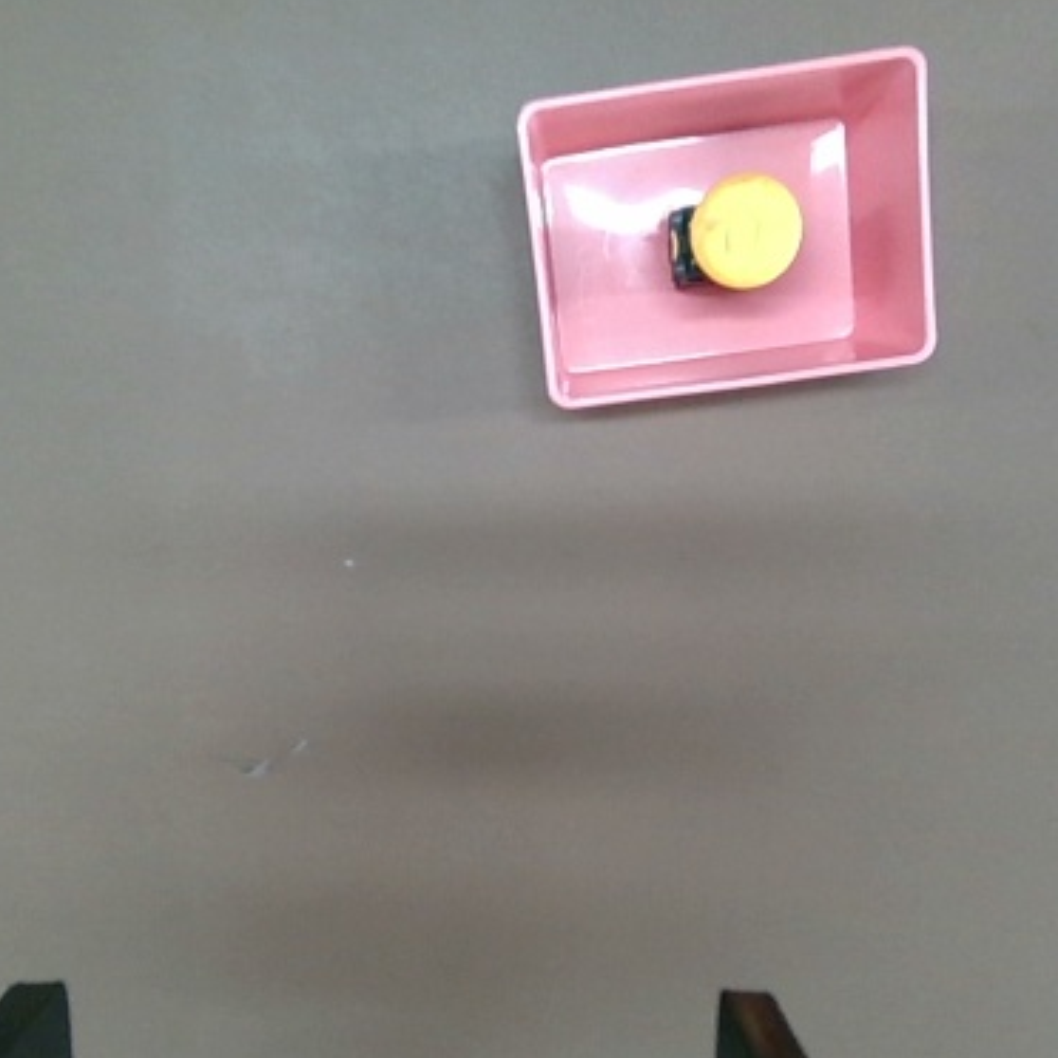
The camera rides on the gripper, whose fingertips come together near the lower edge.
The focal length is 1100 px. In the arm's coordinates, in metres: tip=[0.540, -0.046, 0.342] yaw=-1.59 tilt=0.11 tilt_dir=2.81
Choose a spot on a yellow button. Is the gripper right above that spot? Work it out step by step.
Yellow button: pixel (749, 223)
Spot straight below the gripper: (471, 583)
Gap right in the picture ≈ 0.101 m
Gap up in the picture ≈ 0.145 m
Picture right, in the arm's axes = (cos(yaw), sin(yaw)) = (cos(-1.59), sin(-1.59)) = (-0.019, -1.000)
Picture up, in the arm's axes = (-sin(yaw), cos(yaw)) = (1.000, -0.019)
Move = gap right × picture right + gap up × picture up = 0.101 × (-0.019, -1.000) + 0.145 × (1.000, -0.019) = (0.143, -0.104) m
Goal = tip + move = (0.540, -0.046) + (0.143, -0.104) = (0.683, -0.150) m
Distance to move = √(0.143² + (-0.104)²) = 0.177 m
Lined up (within 0.02 m)? 0.177 ≥ 0.02, so no
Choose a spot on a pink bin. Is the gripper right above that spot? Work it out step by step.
Pink bin: pixel (618, 157)
Spot straight below the gripper: (471, 583)
Gap right in the picture ≈ 0.063 m
Gap up in the picture ≈ 0.180 m
Picture right, in the arm's axes = (cos(yaw), sin(yaw)) = (cos(-1.59), sin(-1.59)) = (-0.019, -1.000)
Picture up, in the arm's axes = (-sin(yaw), cos(yaw)) = (1.000, -0.019)
Move = gap right × picture right + gap up × picture up = 0.063 × (-0.019, -1.000) + 0.180 × (1.000, -0.019) = (0.179, -0.066) m
Goal = tip + move = (0.540, -0.046) + (0.179, -0.066) = (0.719, -0.112) m
Distance to move = √(0.179² + (-0.066)²) = 0.191 m
Lined up (within 0.02 m)? 0.191 ≥ 0.02, so no
